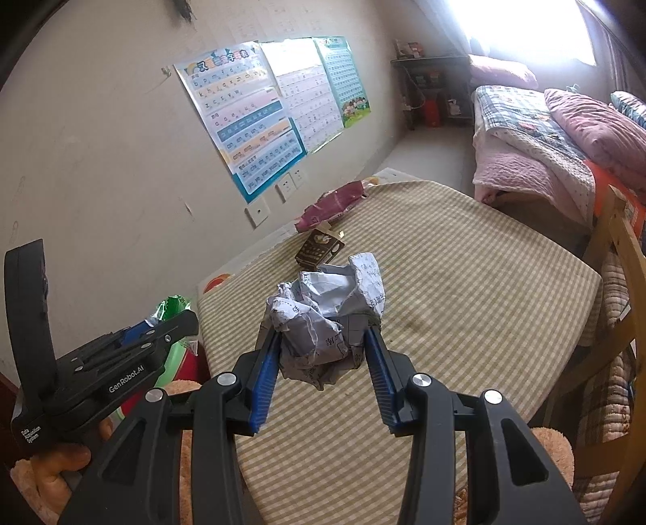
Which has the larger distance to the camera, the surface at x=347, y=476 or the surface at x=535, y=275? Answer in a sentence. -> The farther one is the surface at x=535, y=275.
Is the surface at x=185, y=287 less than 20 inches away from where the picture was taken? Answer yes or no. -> No
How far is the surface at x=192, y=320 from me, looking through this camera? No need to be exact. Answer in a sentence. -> The depth is 7 inches.
